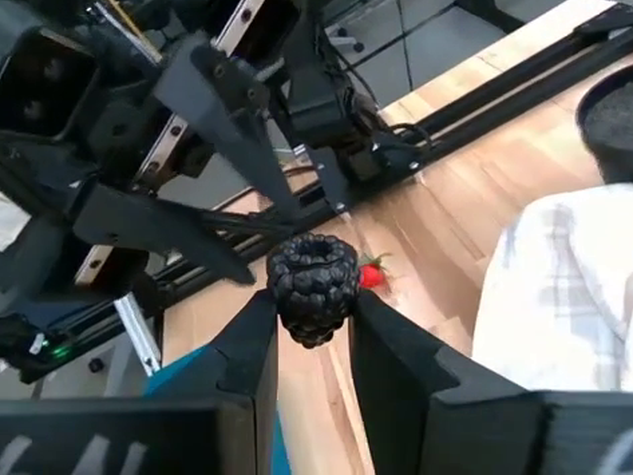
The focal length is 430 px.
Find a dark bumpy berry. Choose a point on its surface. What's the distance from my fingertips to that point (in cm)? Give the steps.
Where the fingertips would meet: pixel (318, 307), depth: about 10.9 cm
Dark bumpy berry: pixel (313, 284), depth: about 9.8 cm
Ahead = object depth - fingertip depth = 9.8 - 10.9 = -1.1 cm
Right of the fingertips: about -0.2 cm
Down from the fingertips: about -0.7 cm
Total distance = sqrt(ahead^2 + right^2 + down^2) = sqrt((-1.1)^2 + (-0.2)^2 + (-0.7)^2) = 1.3 cm
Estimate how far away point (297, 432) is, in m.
0.42
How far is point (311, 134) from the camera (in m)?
0.52
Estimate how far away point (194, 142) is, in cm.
21.5
